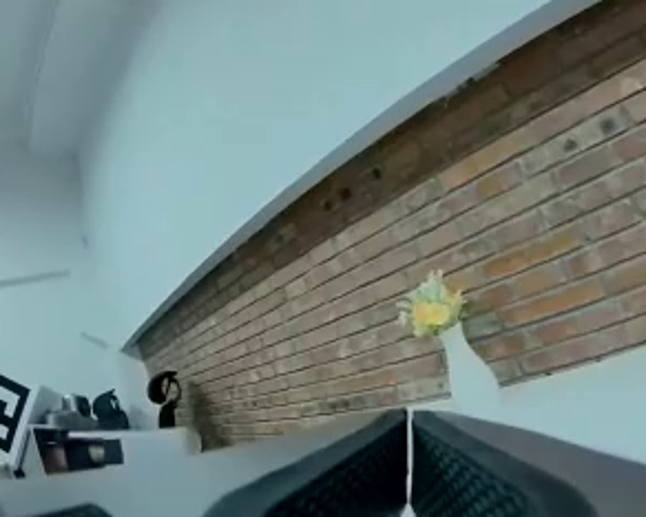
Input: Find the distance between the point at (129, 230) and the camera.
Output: 178.7 centimeters
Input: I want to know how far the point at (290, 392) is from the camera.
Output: 122.2 centimeters
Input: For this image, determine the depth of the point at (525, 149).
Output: 56.9 centimeters
